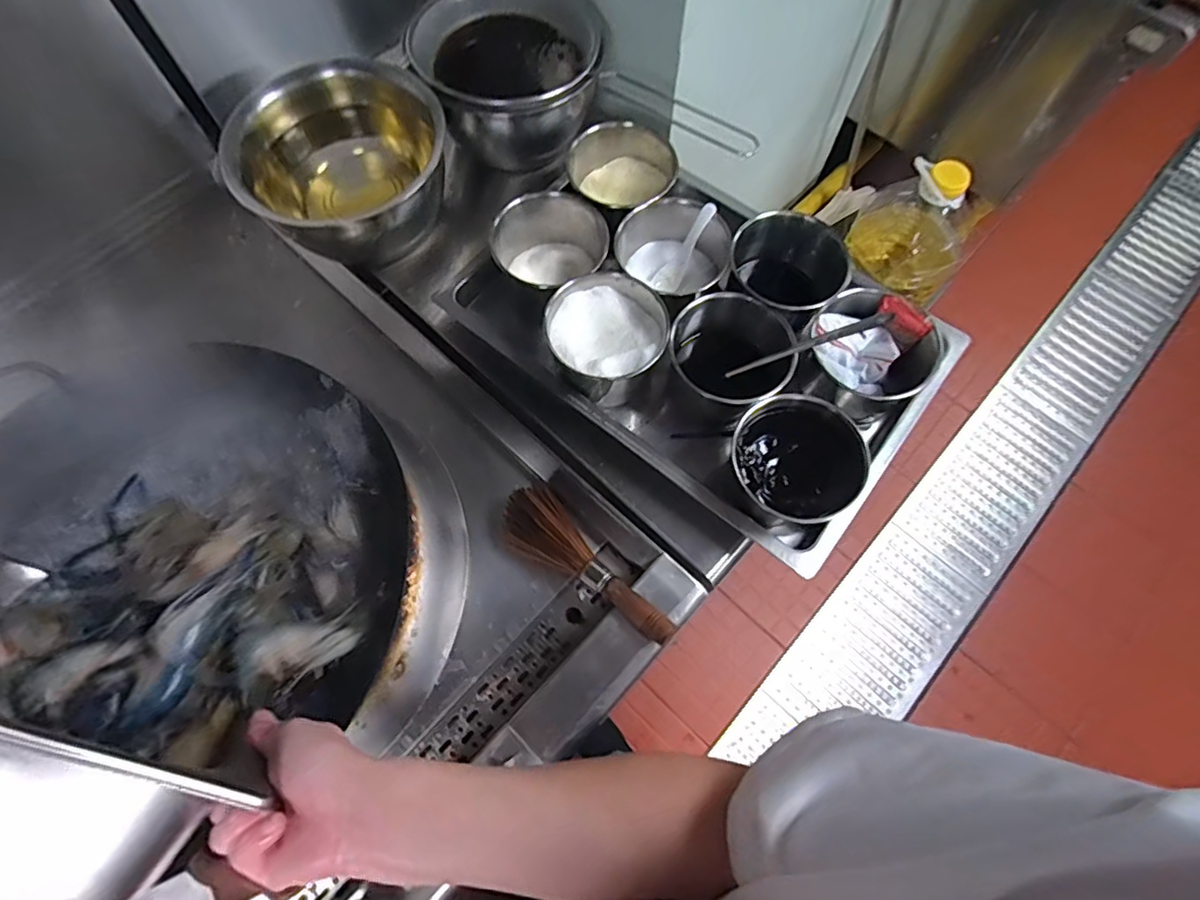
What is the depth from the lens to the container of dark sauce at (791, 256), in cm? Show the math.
Edges: (732, 265), (851, 265)
Physical size parallel to the image plane ≈ 16.2 cm
Apparent size = 851 − 732 = 119 px
Focal length ≈ 590 px
Depth = focal length × physical size / apparent size = 590 × 16.2 / 119 = 80.3 cm
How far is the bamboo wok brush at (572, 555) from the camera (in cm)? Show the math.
Edges: (511, 494), (663, 646)
Physical size parallel to the image plane ≈ 27.0 cm
Apparent size = √((663 − 511)² + (646 − 494)²) = 215 px
Depth = focal length × physical size / apparent size = 590 × 27.0 / 215 = 74.1 cm
